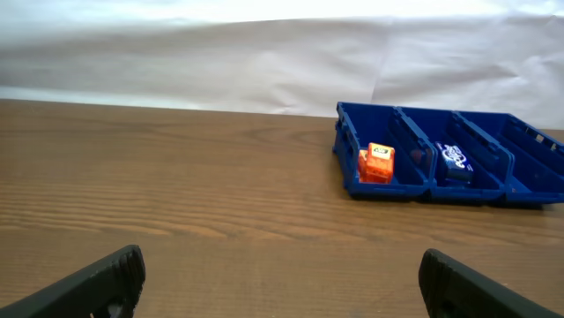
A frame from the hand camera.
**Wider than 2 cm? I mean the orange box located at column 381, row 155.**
Yes.

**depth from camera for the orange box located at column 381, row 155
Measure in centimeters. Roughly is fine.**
40 cm.

